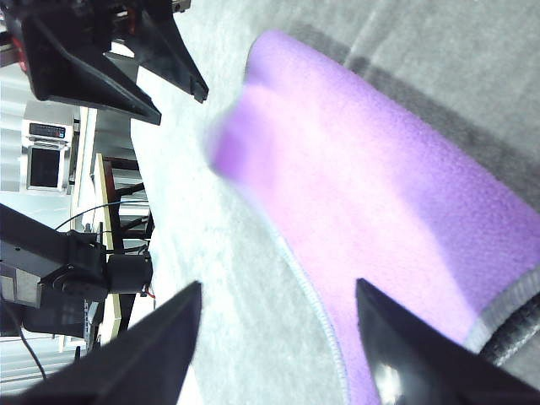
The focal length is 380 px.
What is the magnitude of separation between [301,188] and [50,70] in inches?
6.36

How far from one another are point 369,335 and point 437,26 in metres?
0.14

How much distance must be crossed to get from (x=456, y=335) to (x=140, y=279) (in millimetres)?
543

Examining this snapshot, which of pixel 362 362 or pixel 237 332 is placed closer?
pixel 362 362

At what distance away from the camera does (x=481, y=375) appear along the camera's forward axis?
0.237ft

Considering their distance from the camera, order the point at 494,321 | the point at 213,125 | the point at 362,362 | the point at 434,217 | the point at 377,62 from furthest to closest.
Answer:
the point at 213,125
the point at 377,62
the point at 362,362
the point at 434,217
the point at 494,321

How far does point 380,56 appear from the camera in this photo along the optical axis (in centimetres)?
20.2

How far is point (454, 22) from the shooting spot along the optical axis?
16.6 centimetres

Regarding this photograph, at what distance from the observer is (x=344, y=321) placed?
197 millimetres

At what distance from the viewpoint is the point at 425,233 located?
0.16 metres

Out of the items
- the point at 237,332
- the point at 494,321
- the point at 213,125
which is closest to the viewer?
the point at 494,321

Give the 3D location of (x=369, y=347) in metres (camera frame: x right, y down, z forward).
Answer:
(0.026, 0.041, 0.107)

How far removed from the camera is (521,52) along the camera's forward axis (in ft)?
0.46

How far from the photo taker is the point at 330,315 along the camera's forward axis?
207 millimetres

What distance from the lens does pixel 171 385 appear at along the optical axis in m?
0.10

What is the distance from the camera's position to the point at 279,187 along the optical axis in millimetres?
262

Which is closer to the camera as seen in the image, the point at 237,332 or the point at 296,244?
the point at 296,244

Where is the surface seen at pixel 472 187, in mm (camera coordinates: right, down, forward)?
(71, -5, 140)

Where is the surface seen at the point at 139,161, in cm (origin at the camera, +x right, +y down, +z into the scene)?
(-26.3, -7.6, 73.0)

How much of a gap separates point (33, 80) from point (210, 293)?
0.24 metres

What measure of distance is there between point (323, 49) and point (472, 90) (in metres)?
0.12

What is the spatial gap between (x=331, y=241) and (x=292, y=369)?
0.10 meters

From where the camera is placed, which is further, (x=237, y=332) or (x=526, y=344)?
(x=237, y=332)
